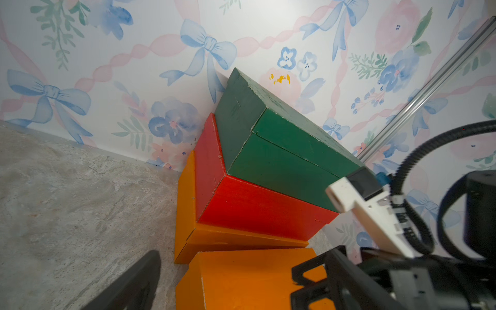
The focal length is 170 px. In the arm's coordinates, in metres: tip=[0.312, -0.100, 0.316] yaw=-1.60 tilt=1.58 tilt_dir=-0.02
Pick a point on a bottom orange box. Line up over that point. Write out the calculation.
Bottom orange box: at (199, 237)
Spot straight below the gripper: below the picture
Gap right in the picture ≈ 0.020 m
Gap up in the picture ≈ 0.173 m
Picture right, in the arm's axes = (cos(yaw), sin(yaw)) = (cos(-1.60), sin(-1.60)) = (-0.029, -1.000)
Picture up, in the arm's axes = (-sin(yaw), cos(yaw)) = (1.000, -0.029)
Move = gap right × picture right + gap up × picture up = 0.020 × (-0.029, -1.000) + 0.173 × (1.000, -0.029) = (0.172, -0.025) m
Goal = tip + move = (0.312, -0.100) + (0.172, -0.025) = (0.484, -0.125) m
Length of the move = √(0.172² + (-0.025)²) = 0.174 m
Lined up to begin with (within 0.02 m)? 0.174 ≥ 0.02, so no
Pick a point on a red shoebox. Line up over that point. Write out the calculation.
Red shoebox: at (236, 204)
Spot straight below the gripper: below the picture
Gap right in the picture ≈ 0.051 m
Gap up in the picture ≈ 0.188 m
Picture right, in the arm's axes = (cos(yaw), sin(yaw)) = (cos(-1.60), sin(-1.60)) = (-0.029, -1.000)
Picture up, in the arm's axes = (-sin(yaw), cos(yaw)) = (1.000, -0.029)
Move = gap right × picture right + gap up × picture up = 0.051 × (-0.029, -1.000) + 0.188 × (1.000, -0.029) = (0.187, -0.056) m
Goal = tip + move = (0.312, -0.100) + (0.187, -0.056) = (0.499, -0.156) m
Length of the move = √(0.187² + (-0.056)²) = 0.195 m
Lined up to begin with (within 0.02 m)? 0.195 ≥ 0.02, so no
